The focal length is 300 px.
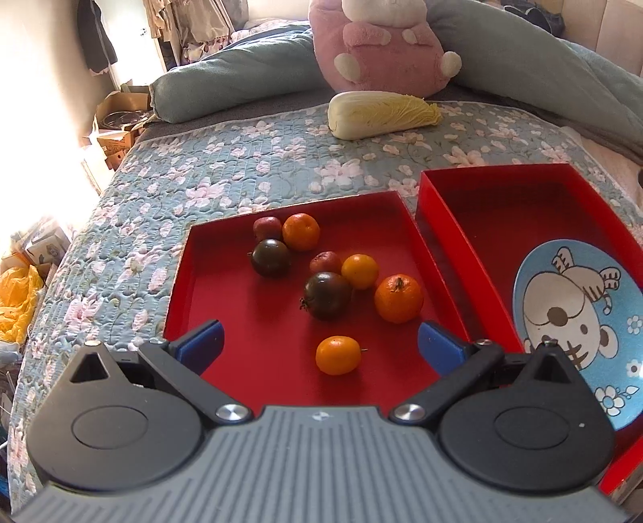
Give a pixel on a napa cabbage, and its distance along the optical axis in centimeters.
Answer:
[382,115], 44.2 centimeters

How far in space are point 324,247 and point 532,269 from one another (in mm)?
212

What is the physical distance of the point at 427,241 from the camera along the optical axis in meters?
0.298

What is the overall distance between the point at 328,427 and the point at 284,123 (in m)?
0.584

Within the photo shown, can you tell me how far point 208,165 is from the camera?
1.535ft

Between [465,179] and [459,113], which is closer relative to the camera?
[465,179]

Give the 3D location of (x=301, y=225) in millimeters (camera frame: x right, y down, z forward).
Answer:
(-21, -27, 296)

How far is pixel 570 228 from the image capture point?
284 mm

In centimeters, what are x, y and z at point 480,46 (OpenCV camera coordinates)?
(38.9, -50.8, 53.2)

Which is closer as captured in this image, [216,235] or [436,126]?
[216,235]

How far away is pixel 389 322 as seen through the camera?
0.245 m

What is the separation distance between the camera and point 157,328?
0.855 ft

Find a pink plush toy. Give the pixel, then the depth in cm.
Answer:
(382,52), 50.2 cm

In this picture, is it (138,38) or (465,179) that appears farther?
(138,38)

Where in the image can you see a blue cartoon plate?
(579, 334)

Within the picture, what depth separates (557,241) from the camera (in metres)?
0.238

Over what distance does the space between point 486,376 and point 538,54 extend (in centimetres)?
81.3

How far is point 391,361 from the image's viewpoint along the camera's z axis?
0.222 meters

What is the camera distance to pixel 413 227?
0.283 metres

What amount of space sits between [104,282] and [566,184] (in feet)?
2.022
